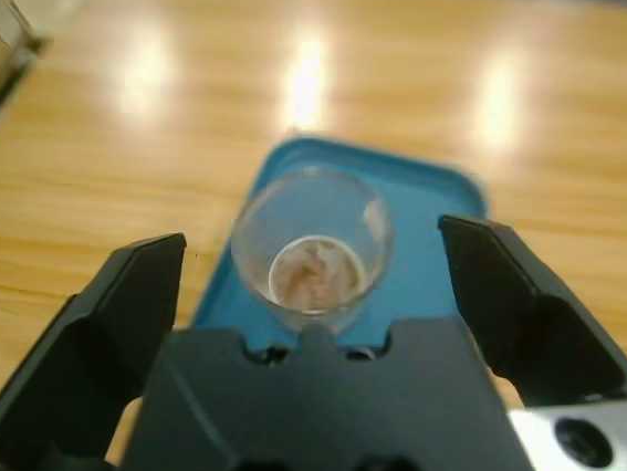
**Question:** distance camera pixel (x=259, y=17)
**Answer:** Somewhere near 34.4 cm.

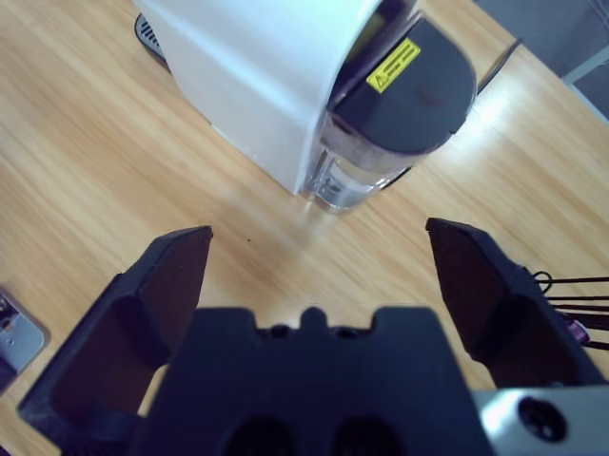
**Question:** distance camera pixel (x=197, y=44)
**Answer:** Somewhere near 20.5 cm.

